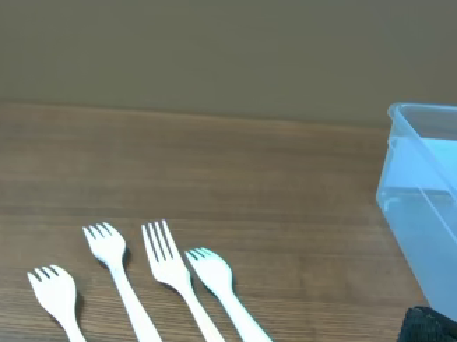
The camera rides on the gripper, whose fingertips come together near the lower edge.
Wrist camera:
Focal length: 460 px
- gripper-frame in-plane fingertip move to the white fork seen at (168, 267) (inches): left 0.6, down 6.0
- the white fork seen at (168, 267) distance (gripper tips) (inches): 10.3
